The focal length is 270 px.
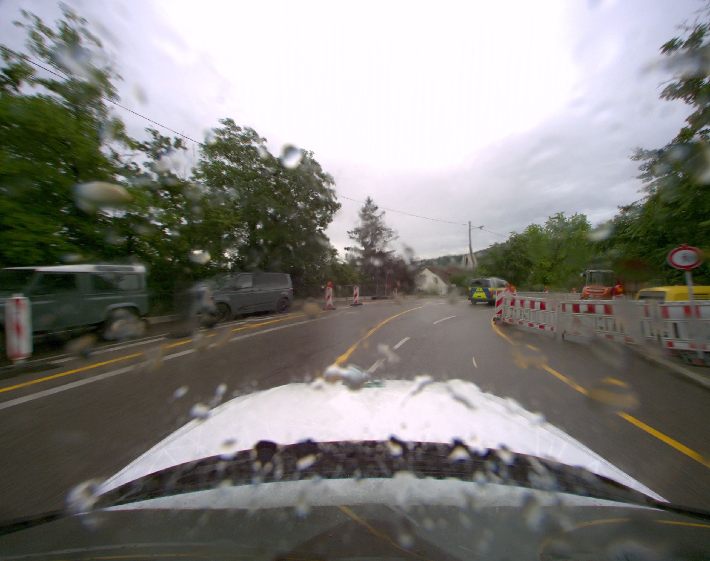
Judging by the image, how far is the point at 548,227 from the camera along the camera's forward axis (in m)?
45.5

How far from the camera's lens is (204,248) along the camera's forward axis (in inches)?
527

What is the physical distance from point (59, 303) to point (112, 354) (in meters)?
1.79

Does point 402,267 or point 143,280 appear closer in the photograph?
point 143,280

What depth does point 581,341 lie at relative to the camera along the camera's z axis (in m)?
7.20

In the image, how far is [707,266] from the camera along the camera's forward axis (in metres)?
7.21

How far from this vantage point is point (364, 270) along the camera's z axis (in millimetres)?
28987

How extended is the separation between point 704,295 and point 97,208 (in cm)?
1867

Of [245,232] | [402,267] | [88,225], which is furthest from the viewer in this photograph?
[402,267]

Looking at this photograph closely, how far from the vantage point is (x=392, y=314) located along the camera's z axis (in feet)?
40.5

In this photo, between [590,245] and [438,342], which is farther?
[590,245]

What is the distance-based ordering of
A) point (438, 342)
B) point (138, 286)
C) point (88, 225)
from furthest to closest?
1. point (88, 225)
2. point (138, 286)
3. point (438, 342)

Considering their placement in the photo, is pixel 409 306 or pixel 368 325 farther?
pixel 409 306

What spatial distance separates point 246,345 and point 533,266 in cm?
4676

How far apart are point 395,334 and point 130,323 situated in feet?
24.2

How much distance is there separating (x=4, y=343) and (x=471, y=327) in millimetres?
11338

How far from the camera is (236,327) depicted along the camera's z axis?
8.74 m

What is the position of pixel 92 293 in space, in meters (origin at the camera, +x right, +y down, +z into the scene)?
(-6.55, 0.35, 6.52)

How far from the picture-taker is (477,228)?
105 ft

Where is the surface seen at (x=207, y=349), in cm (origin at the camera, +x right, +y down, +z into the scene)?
(-347, 157, 605)

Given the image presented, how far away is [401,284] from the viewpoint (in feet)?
94.3

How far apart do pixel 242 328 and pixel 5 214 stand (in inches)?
252

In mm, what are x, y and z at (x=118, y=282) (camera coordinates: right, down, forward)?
(-6575, 93, 7234)
